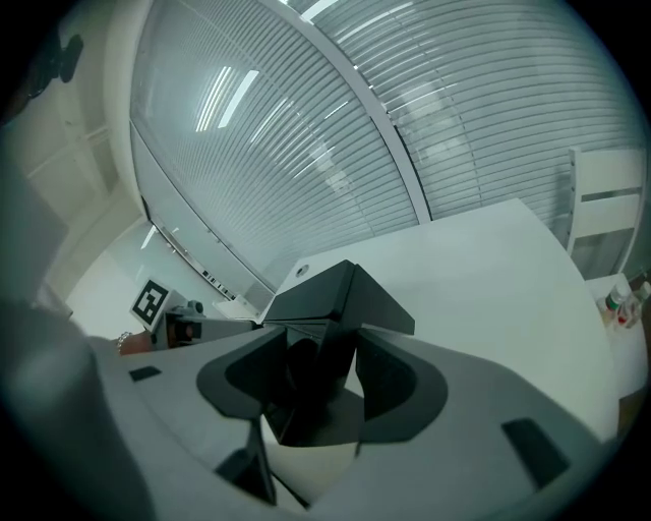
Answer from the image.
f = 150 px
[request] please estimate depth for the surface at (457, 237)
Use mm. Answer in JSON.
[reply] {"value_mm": 282}
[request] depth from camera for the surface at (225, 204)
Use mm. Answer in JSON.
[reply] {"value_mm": 678}
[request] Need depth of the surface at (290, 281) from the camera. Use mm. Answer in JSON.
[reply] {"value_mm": 595}
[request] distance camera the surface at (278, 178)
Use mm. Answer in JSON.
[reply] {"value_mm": 498}
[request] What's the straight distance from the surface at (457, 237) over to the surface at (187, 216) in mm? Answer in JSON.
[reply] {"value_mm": 1492}
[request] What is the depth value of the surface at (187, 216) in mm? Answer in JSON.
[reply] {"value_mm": 900}
